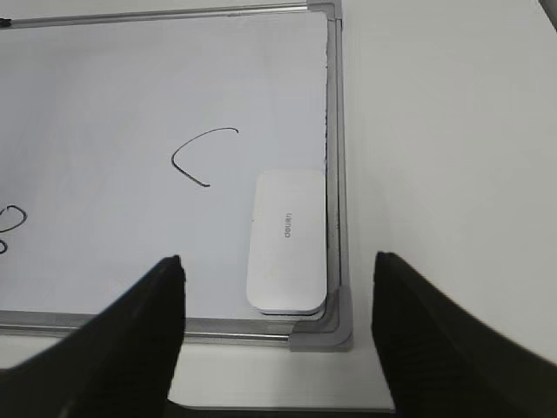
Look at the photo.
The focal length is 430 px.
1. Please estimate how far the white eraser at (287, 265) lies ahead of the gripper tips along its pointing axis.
194 mm
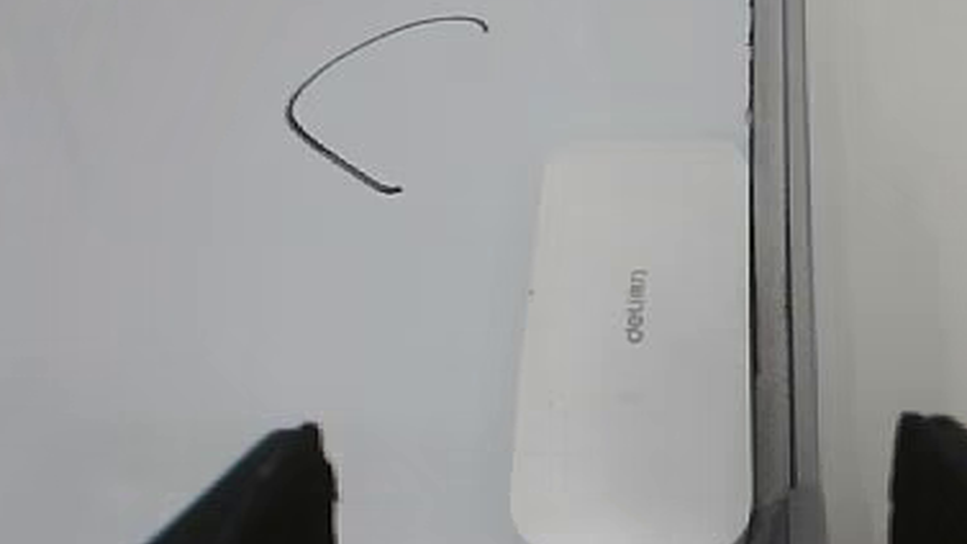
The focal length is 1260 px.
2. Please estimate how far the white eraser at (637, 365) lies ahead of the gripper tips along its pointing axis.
211 mm
